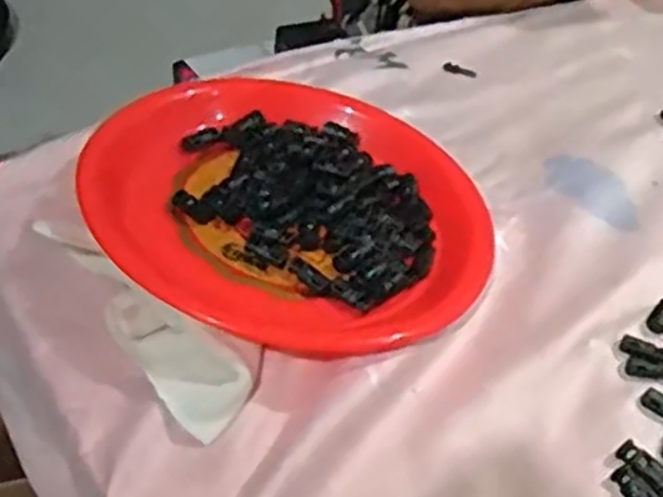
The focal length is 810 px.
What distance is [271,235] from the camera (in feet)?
1.63

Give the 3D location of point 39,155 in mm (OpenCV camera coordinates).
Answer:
(-195, -62, 541)

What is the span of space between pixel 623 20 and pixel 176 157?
489 mm

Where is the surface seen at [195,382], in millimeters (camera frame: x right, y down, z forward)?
(-72, 71, 432)

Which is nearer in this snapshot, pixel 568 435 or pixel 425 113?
pixel 568 435

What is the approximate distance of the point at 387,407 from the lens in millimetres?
440

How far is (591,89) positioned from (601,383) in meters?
0.32

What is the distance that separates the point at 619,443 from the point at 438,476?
0.11 metres

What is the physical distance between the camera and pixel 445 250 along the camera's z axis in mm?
520

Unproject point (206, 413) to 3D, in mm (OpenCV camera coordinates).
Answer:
(-65, 86, 423)

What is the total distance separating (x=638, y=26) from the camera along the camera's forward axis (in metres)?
0.79

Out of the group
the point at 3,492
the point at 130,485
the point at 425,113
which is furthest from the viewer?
the point at 3,492

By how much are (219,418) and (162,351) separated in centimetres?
5.7

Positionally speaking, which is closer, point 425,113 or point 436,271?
point 436,271

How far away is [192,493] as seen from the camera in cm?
40.6

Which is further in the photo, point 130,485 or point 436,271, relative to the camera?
point 436,271

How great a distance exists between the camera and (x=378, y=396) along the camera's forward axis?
1.447 feet

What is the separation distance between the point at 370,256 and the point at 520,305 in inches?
3.89

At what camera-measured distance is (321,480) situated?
404 mm

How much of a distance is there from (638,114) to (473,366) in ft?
1.06

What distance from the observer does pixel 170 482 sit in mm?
406

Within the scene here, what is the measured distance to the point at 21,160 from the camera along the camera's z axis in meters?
0.53

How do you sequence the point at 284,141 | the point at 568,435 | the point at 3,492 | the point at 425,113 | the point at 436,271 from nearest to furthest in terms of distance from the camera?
the point at 568,435
the point at 436,271
the point at 284,141
the point at 425,113
the point at 3,492
